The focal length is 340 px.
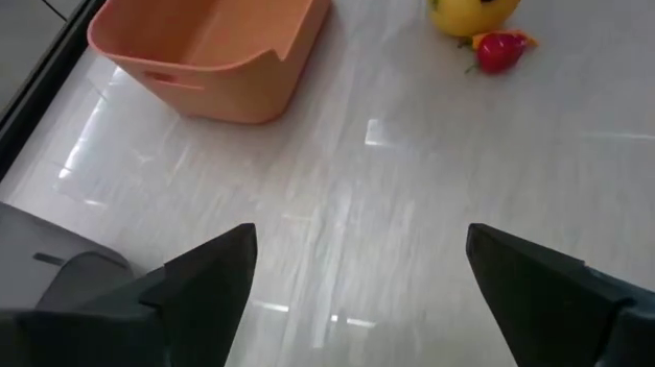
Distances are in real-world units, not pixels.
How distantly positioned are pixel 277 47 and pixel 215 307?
0.29 m

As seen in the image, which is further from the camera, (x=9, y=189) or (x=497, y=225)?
(x=9, y=189)

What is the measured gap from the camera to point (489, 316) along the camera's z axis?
198 millimetres

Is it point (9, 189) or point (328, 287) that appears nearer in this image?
point (328, 287)

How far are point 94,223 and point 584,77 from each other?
39.9 centimetres

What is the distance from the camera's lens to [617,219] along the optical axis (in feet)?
0.68

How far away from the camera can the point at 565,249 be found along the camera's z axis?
206 millimetres

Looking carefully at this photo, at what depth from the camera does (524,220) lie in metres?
0.22

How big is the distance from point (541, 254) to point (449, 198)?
0.16 m

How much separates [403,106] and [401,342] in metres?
0.17

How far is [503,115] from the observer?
0.25 meters

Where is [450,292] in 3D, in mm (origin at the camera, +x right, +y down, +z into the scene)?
(76, 67, 207)

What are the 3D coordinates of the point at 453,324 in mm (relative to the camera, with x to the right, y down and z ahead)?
(75, 84, 199)

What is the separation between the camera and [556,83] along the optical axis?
257mm

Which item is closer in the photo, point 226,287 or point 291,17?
point 226,287

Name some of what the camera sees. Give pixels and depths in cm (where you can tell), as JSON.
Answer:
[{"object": "fruit", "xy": [475, 10]}, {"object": "orange basket", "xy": [205, 47], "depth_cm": 33.1}]

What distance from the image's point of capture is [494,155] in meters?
0.24

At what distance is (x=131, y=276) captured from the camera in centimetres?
24.0
